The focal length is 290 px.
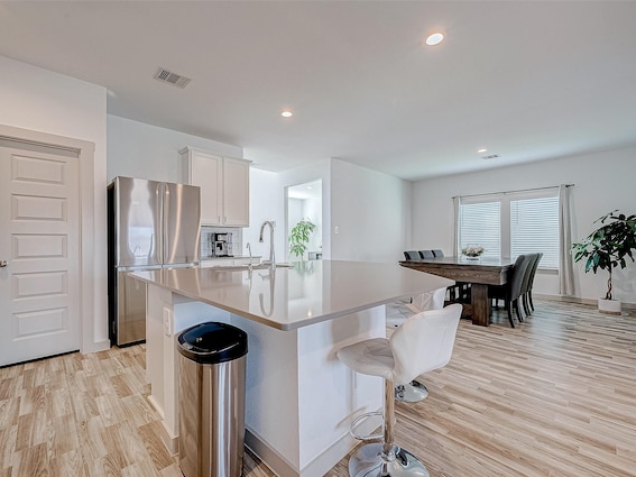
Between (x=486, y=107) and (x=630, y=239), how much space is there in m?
3.31

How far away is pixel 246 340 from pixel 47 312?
262cm

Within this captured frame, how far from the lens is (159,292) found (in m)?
1.73

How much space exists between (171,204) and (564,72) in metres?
4.23

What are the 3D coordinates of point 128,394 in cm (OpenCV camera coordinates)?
(-143, 117, 211)

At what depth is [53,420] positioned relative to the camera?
1784mm

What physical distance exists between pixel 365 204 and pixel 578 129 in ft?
11.5

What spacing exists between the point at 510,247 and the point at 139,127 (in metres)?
7.26

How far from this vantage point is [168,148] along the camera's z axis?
4.01 m

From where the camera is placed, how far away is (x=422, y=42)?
92.7 inches

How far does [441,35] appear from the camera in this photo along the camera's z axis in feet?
7.47

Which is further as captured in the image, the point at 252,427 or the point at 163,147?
the point at 163,147

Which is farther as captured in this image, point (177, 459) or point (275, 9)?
point (275, 9)

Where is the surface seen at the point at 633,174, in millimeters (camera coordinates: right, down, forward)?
(5332, -1084, 5206)

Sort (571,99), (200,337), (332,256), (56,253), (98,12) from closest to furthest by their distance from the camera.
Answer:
(200,337)
(98,12)
(56,253)
(571,99)
(332,256)

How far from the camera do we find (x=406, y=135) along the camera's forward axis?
14.7 feet

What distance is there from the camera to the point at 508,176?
644 centimetres

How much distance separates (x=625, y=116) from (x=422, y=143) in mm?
2387

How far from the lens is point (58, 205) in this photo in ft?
9.04

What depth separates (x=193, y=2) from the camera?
188 centimetres

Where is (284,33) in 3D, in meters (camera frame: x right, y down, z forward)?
(-0.26, -1.56, 2.20)

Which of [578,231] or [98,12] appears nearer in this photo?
[98,12]

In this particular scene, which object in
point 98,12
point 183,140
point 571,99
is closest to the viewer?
point 98,12
